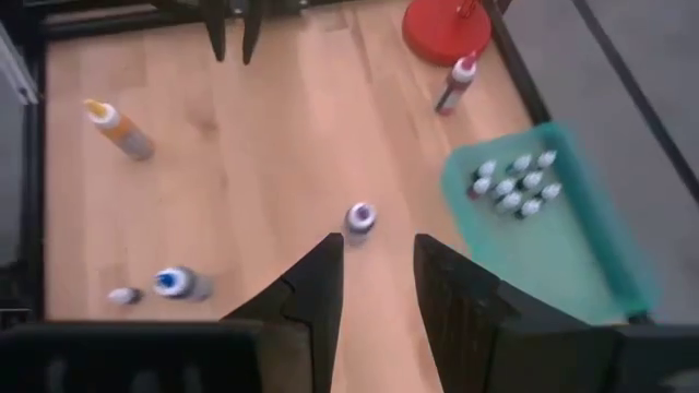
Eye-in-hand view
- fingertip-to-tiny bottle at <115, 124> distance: 43.8 centimeters
